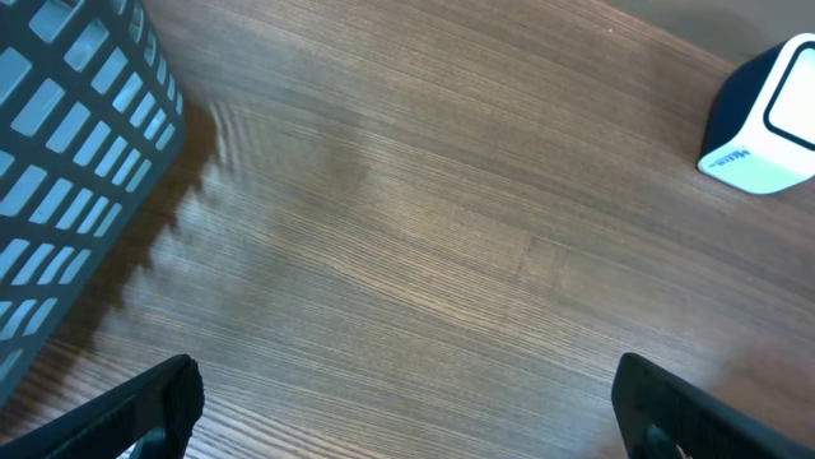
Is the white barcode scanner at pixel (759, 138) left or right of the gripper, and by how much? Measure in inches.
12.6 inches right
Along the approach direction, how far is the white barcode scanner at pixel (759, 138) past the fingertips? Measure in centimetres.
30.0 centimetres
